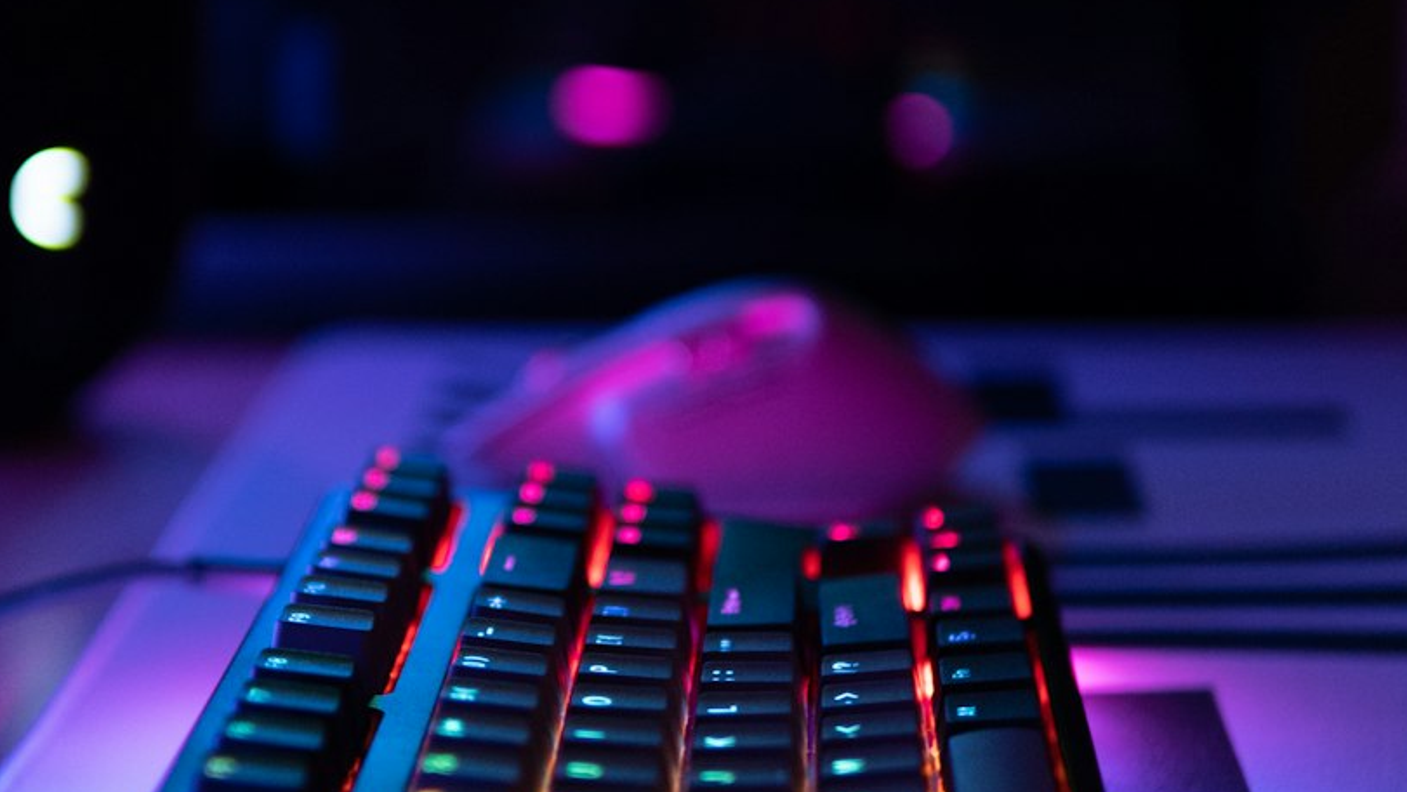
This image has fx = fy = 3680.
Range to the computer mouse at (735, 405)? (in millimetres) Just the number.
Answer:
722
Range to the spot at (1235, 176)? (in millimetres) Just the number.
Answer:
964
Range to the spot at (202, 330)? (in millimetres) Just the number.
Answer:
947
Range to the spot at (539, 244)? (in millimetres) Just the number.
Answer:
955
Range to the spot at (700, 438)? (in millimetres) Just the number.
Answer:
720
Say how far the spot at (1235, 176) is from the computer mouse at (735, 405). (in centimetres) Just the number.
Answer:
28.4
